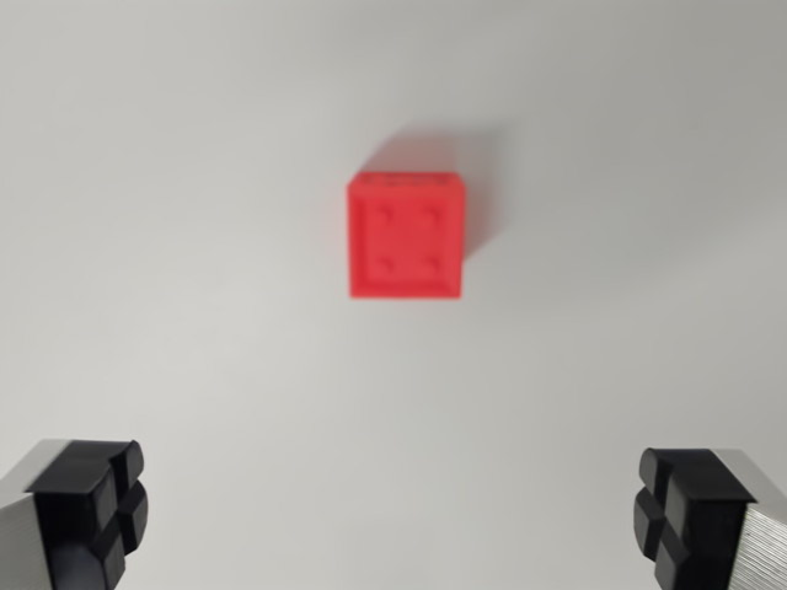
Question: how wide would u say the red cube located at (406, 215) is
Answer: 52 millimetres or so.

